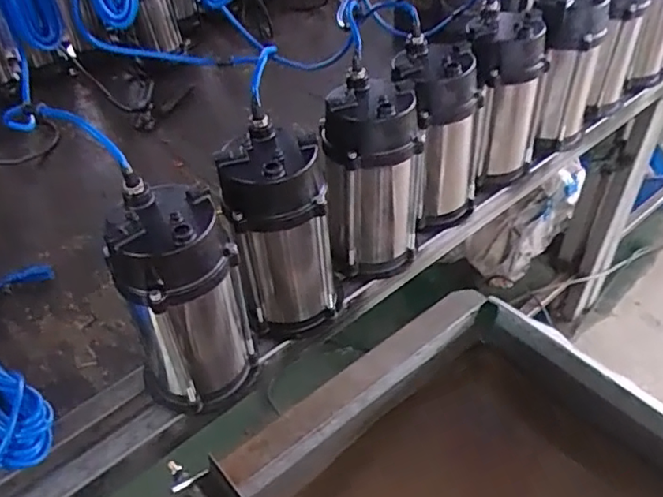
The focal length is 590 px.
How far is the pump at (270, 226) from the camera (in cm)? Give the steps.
Edges: (258, 115), (301, 333)
True size ~ 27.1 cm
Size in the image = sqrt((301 - 258)**2 + (333 - 115)**2) = 222 px
Depth = focal length * true size / size in the image = 590 * 27.1 / 222 = 72.0 cm
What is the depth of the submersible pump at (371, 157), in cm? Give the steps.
Edges: (358, 62), (358, 276)
True size ~ 29.1 cm
Size in the image = 276 - 62 = 214 px
Depth = focal length * true size / size in the image = 590 * 29.1 / 214 = 80.2 cm
